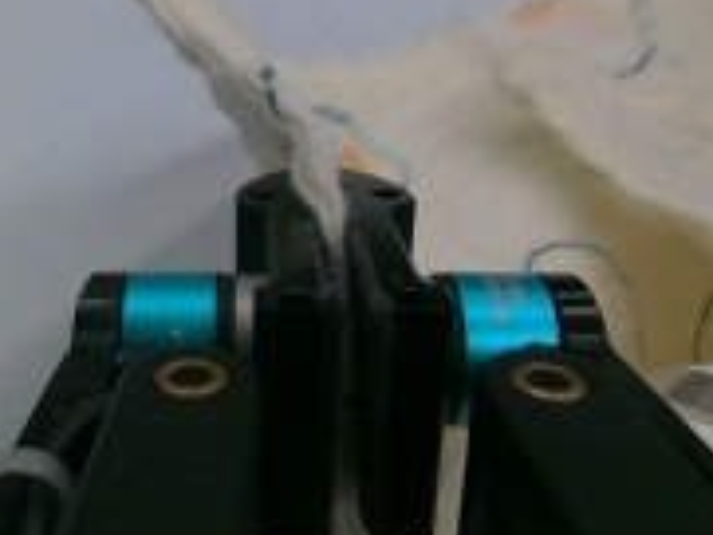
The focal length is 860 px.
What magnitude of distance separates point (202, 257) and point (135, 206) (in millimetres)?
20

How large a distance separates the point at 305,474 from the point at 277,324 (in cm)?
1.5

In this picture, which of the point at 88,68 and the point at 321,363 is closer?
the point at 321,363

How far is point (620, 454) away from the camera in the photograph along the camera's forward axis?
0.220ft

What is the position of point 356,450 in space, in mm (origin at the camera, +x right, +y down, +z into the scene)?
(0, 18, 88)

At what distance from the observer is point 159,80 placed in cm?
20.7

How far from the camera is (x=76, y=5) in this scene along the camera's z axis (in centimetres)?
21.3

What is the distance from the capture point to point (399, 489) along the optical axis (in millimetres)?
83

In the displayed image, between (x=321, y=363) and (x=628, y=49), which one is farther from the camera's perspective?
(x=628, y=49)

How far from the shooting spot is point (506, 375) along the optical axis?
0.08m

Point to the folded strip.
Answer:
(226, 60)

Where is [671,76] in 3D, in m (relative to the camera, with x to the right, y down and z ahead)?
(0.086, -0.054, 0.248)

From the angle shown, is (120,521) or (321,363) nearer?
(120,521)

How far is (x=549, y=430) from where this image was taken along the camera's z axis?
0.227 ft

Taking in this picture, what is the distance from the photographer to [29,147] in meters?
0.19

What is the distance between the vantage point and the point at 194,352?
0.247 feet

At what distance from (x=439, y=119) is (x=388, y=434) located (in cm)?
14.8
